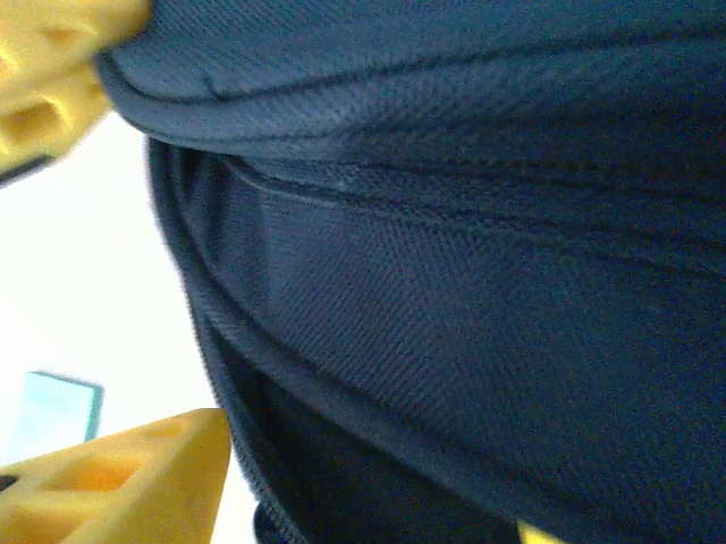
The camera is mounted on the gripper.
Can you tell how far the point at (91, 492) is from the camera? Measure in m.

approximately 0.060 m

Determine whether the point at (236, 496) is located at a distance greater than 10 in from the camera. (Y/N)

N

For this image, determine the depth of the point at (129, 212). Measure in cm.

approximately 28.1 cm

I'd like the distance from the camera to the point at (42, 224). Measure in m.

approximately 0.328 m

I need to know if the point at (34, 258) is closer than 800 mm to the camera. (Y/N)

Y

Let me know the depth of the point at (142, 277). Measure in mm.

approximately 265 mm

